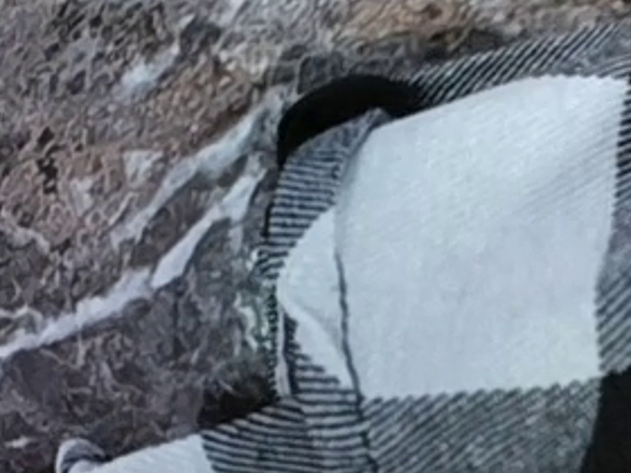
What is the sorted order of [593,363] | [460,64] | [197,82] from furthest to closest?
1. [197,82]
2. [460,64]
3. [593,363]

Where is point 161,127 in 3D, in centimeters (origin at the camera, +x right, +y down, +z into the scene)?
(-2.6, -1.8, 12.7)

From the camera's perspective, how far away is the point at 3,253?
0.138 m

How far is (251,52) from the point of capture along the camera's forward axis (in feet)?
0.399

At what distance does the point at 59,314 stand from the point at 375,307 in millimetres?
70

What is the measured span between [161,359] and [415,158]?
6.1 cm

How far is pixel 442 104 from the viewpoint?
9.8 centimetres

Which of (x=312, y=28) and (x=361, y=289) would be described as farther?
(x=312, y=28)

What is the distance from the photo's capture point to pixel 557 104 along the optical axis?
0.286 feet

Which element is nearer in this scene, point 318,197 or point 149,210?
point 318,197

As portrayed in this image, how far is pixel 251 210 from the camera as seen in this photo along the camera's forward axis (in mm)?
122

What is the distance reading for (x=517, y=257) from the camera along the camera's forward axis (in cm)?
8.2

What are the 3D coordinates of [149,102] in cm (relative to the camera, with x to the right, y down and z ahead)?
(-2.8, -2.2, 12.7)

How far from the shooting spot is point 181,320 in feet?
0.415

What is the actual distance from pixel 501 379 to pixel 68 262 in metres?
0.083

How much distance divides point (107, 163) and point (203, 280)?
0.089 feet

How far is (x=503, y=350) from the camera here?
8.1 cm

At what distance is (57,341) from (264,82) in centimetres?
5.9

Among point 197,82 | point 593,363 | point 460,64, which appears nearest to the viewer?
point 593,363

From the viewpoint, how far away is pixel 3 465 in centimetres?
14.0

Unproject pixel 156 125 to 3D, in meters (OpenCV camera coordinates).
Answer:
(-0.027, -0.018, 0.127)

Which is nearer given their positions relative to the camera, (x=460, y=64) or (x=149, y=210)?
(x=460, y=64)

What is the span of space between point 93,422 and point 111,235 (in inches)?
1.31
